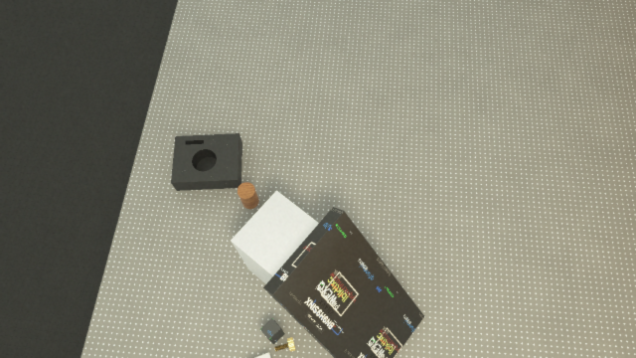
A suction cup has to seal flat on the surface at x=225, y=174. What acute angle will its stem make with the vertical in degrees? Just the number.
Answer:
1
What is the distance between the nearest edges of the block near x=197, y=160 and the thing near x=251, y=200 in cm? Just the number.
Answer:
1.6
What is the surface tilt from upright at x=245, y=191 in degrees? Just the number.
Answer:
89
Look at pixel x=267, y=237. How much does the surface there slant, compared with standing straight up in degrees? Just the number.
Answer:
90
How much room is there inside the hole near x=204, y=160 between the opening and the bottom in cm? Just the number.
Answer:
2.9
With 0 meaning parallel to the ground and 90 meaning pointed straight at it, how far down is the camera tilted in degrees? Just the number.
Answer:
66
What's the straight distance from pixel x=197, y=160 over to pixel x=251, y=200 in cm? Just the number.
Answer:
13.4
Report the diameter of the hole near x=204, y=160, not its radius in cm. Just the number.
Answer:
4.2
